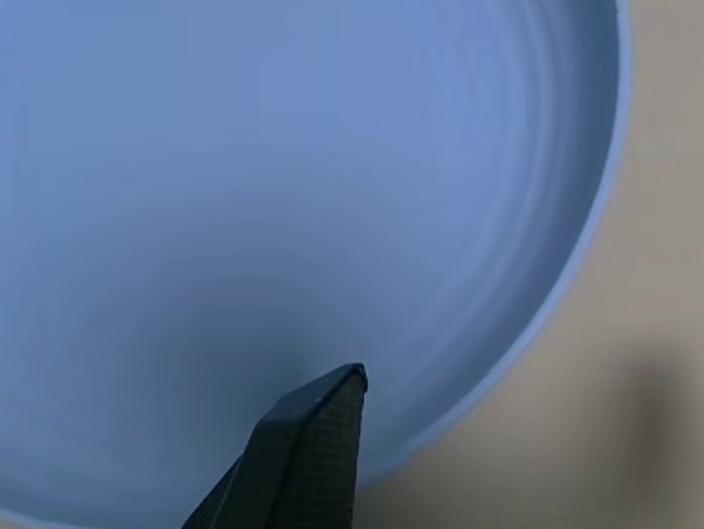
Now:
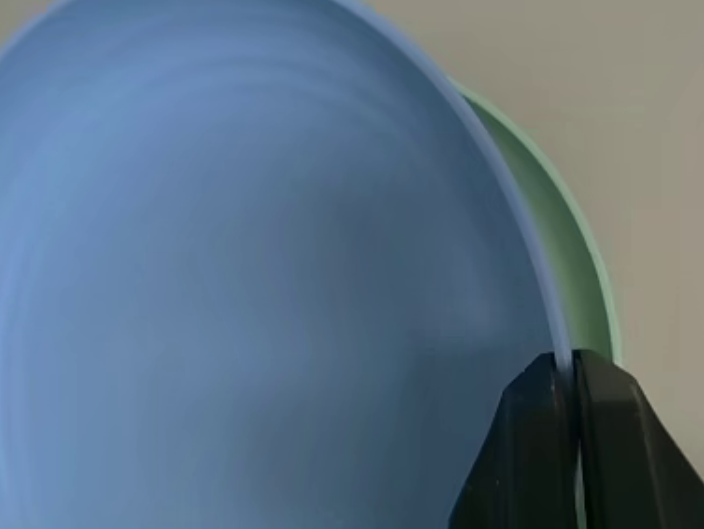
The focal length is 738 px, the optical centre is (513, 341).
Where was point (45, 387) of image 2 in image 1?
out of view
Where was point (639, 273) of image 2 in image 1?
out of view
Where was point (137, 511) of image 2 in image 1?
out of view
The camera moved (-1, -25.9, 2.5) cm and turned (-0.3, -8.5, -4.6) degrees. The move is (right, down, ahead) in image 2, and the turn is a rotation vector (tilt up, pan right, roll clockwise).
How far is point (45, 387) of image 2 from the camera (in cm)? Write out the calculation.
Same point in image 1: out of view, so can't triangulate
Depth by eye ≈ 18.0 cm
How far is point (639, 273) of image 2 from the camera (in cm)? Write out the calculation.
Same point in image 1: out of view, so can't triangulate
Depth by eye ≈ 19.8 cm
